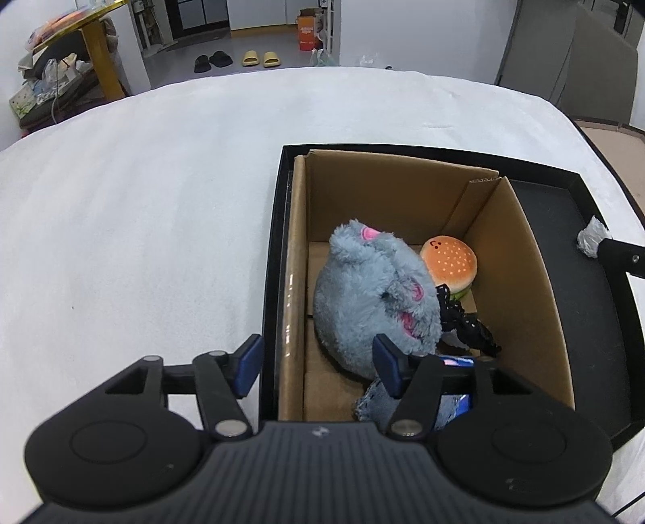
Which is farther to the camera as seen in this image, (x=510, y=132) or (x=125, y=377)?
(x=510, y=132)

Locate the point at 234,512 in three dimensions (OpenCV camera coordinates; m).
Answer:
(-0.014, 0.040, 0.036)

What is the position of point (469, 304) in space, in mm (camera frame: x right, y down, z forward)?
(124, 30, 227)

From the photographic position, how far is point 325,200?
0.703 ft

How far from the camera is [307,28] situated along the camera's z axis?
1510 millimetres

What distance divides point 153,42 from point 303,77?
114.25 inches

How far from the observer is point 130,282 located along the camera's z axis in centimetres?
25.7

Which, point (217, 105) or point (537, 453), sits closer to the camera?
point (537, 453)

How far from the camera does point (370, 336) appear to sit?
6.29 inches

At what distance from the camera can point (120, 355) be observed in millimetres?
217

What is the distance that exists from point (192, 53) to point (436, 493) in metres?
2.668

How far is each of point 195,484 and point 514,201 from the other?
223 millimetres

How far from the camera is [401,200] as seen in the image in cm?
21.5

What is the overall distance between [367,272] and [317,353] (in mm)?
79

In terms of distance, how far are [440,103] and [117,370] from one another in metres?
0.587

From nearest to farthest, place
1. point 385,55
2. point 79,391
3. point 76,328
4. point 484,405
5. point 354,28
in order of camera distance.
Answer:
point 484,405 → point 79,391 → point 76,328 → point 354,28 → point 385,55

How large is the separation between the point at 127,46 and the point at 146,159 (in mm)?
1440

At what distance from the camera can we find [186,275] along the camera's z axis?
0.261 meters

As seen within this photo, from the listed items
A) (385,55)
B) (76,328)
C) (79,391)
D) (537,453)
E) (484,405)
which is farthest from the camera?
(385,55)

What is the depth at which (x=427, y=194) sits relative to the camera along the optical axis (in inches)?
8.22

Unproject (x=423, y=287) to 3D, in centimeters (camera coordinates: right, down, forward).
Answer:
(6.0, 1.1, 16.6)

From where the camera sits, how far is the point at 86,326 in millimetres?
229

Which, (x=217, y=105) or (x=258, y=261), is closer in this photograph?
(x=258, y=261)
